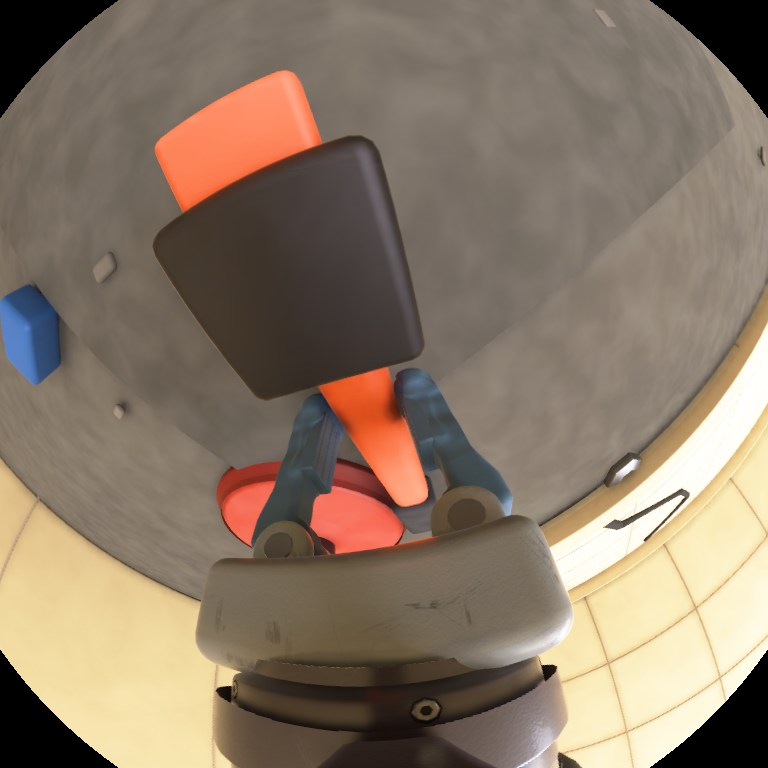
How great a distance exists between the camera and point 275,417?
186 millimetres

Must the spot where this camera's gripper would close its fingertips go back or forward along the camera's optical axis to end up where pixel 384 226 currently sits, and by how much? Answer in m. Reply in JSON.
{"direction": "back", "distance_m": 0.073}

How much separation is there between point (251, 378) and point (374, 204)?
2.17 inches

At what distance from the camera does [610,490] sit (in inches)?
11.62

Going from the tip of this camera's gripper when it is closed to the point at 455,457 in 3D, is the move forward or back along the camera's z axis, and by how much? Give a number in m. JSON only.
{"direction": "back", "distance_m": 0.046}

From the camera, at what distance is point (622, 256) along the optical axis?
5.64 inches

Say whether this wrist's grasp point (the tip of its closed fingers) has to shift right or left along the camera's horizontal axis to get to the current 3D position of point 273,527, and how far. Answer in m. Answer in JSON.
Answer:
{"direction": "left", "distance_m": 0.025}

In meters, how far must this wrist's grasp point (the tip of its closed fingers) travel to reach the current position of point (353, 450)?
0.108

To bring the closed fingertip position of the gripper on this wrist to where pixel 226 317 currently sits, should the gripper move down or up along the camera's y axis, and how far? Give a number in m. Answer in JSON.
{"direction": "up", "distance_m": 0.024}

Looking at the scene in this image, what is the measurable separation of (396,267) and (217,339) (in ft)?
0.155

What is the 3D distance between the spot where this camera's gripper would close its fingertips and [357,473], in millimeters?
120

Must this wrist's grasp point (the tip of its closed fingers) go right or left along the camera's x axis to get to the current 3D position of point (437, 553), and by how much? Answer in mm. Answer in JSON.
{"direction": "right", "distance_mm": 16}

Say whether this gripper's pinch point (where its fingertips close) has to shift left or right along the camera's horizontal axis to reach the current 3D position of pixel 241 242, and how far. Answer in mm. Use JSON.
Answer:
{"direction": "left", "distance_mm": 21}

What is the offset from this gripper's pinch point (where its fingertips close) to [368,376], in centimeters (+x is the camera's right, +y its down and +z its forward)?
(0.2, -1.1, -2.8)

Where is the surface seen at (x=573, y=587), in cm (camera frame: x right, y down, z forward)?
(92.5, 99.4, 89.5)

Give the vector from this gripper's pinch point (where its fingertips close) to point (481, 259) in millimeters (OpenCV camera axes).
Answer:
(61, -78, 17)

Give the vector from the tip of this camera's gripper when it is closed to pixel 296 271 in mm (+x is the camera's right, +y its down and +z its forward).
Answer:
(-11, -32, -69)

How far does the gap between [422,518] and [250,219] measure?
0.226 metres

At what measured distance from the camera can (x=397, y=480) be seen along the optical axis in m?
0.156

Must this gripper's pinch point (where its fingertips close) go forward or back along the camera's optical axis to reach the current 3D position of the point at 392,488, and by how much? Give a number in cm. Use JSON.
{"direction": "forward", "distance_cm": 4.2}
